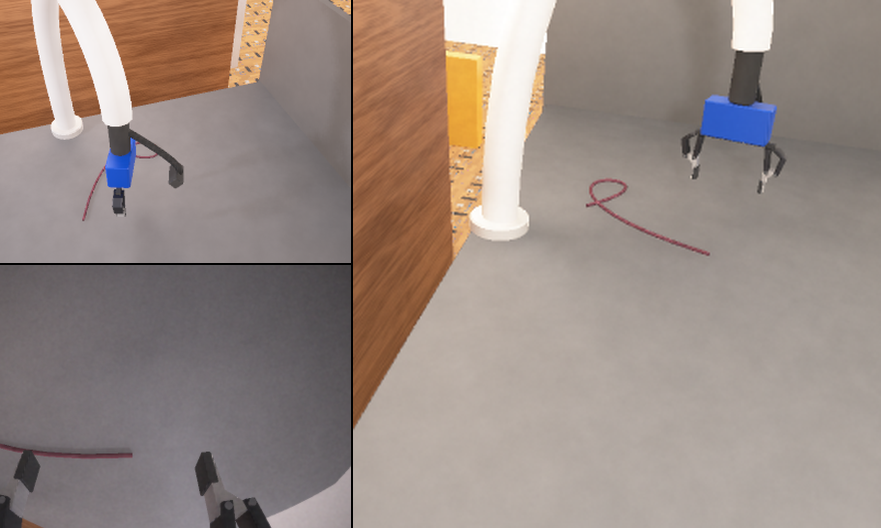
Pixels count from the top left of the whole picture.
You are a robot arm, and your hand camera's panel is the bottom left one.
Can you tell how far the spot at pixel (265, 267) is from the camera?
[A] 27.9 cm
[B] 13.4 cm
Answer: B
Please tell me the depth of the spot at pixel (199, 415) as seen from the camera.
[A] 47.6 cm
[B] 22.1 cm
Answer: B
Report the depth value at the spot at pixel (254, 299).
[A] 25.2 cm
[B] 42.0 cm
[C] 70.1 cm
[D] 15.1 cm
Answer: D
Work out how far the spot at pixel (183, 266) is from the camera's viewpoint.
[A] 25.6 cm
[B] 52.3 cm
[C] 12.5 cm
[D] 106.8 cm
Answer: C
Is the spot at pixel (237, 401) out past 53 cm from the camera?
[A] Yes
[B] No
Answer: B
Check whether the distance from the camera to the spot at pixel (171, 452) is below 20 cm.
[A] No
[B] Yes
Answer: A
